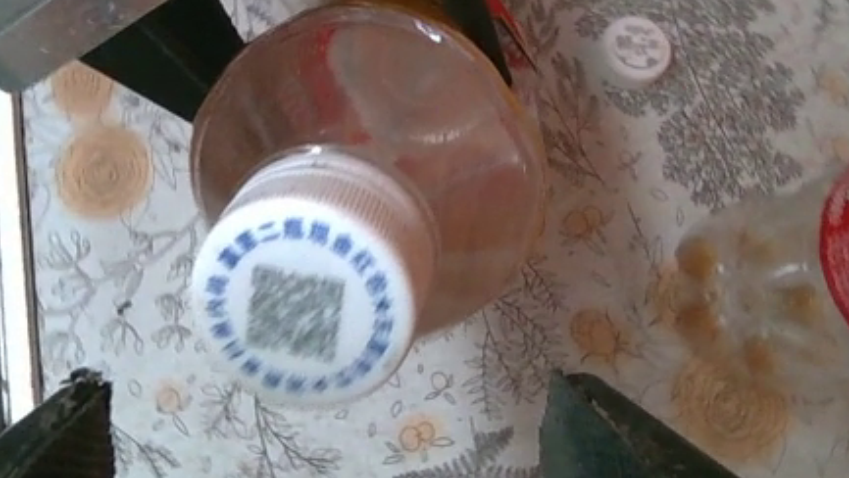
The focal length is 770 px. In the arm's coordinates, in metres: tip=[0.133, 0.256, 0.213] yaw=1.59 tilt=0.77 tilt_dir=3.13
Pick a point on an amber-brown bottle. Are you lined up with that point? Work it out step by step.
Amber-brown bottle: pixel (440, 143)
Spot straight below the gripper: (328, 415)
Gap right in the image ≈ 0.020 m
Gap up in the image ≈ 0.043 m
Image right, in the arm's axes = (cos(yaw), sin(yaw)) = (cos(1.59), sin(1.59)) = (-0.019, 1.000)
Image up, in the arm's axes = (-sin(yaw), cos(yaw)) = (-1.000, -0.019)
Move = gap right × image right + gap up × image up = 0.020 × (-0.019, 1.000) + 0.043 × (-1.000, -0.019) = (-0.043, 0.019) m
Target = tip + move = (0.133, 0.256) + (-0.043, 0.019) = (0.090, 0.275) m
Distance to move = √((-0.043)² + 0.019²) = 0.047 m
Lined up (within 0.02 m)? 0.047 ≥ 0.02, so no
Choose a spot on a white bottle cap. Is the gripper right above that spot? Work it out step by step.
White bottle cap: pixel (308, 292)
Spot straight below the gripper: (328, 415)
Gap right in the image ≈ -0.002 m
Gap up in the image ≈ 0.015 m
Image right, in the arm's axes = (cos(yaw), sin(yaw)) = (cos(1.59), sin(1.59)) = (-0.019, 1.000)
Image up, in the arm's axes = (-sin(yaw), cos(yaw)) = (-1.000, -0.019)
Move = gap right × image right + gap up × image up = -0.002 × (-0.019, 1.000) + 0.015 × (-1.000, -0.019) = (-0.015, -0.002) m
Target = tip + move = (0.133, 0.256) + (-0.015, -0.002) = (0.118, 0.254) m
Distance to move = √((-0.015)² + (-0.002)²) = 0.015 m
Lined up (within 0.02 m)? 0.015 < 0.02, so yes
